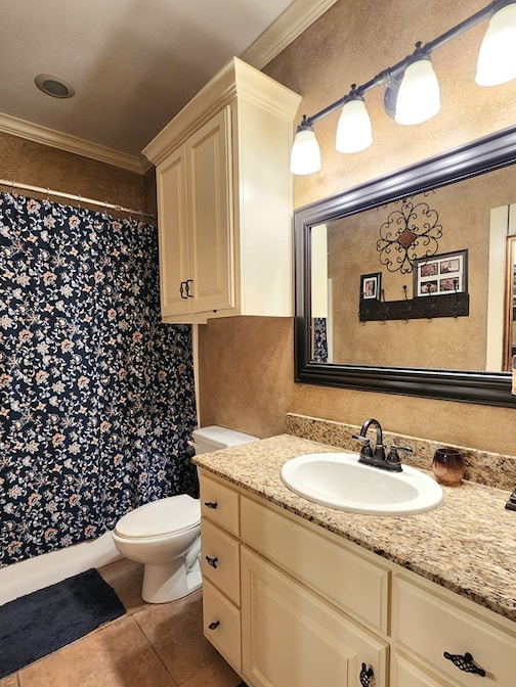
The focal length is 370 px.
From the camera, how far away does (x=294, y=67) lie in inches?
66.4

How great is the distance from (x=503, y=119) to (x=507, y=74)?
0.42ft

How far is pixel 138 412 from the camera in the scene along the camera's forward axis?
2156 mm

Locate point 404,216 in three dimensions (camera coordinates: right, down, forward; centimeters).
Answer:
(51, -44, 133)

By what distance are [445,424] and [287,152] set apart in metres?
1.28

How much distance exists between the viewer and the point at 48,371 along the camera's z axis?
1.85 meters

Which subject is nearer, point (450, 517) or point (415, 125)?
point (450, 517)

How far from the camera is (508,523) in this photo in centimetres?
87

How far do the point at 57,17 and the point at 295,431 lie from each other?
6.47 ft

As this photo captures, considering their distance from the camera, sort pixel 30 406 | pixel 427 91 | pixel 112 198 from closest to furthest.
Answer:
pixel 427 91 → pixel 30 406 → pixel 112 198

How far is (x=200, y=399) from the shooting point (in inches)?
93.7

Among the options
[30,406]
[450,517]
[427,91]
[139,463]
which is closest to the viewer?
[450,517]

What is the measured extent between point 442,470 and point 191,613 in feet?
4.47

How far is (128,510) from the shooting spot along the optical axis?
210cm

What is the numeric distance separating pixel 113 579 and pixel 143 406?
971 mm

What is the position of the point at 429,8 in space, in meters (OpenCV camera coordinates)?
(0.54, -1.06, 1.27)

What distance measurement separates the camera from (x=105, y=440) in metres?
2.03

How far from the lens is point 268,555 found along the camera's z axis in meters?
1.07

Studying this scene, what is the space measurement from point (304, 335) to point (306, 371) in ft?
0.52

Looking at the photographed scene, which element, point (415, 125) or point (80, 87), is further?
point (80, 87)

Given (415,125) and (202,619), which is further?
(202,619)

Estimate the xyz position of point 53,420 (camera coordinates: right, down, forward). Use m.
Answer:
(-1.08, 0.41, 1.86)

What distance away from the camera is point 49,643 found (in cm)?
147
